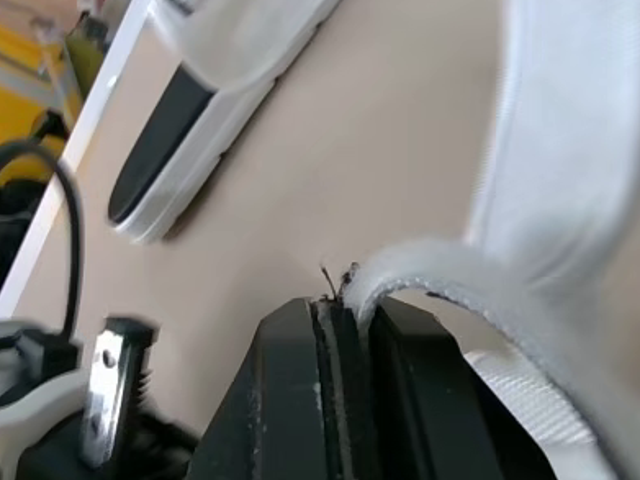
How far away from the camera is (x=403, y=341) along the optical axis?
0.073m

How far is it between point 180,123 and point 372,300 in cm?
28.2

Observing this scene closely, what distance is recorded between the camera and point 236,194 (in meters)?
0.316

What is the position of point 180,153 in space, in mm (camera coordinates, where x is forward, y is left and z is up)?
(340, 74, 46)

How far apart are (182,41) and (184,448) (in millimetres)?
196

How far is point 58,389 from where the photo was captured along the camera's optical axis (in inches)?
7.43

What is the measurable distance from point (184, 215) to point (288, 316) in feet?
0.947

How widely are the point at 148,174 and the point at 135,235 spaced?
0.121 feet

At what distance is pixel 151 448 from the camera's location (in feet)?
0.613

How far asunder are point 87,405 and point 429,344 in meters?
0.128

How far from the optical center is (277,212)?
27.8 centimetres

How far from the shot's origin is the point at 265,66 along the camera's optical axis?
31.8cm

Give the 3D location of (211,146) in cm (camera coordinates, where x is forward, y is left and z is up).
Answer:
(33.7, 5.7, 4.9)

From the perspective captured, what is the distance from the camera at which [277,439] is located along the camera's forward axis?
6.0cm

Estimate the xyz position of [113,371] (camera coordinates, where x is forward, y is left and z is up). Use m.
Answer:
(0.167, 0.055, -0.035)

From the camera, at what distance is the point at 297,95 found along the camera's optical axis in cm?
30.2

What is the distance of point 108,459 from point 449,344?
0.414ft

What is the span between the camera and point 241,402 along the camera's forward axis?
69 mm
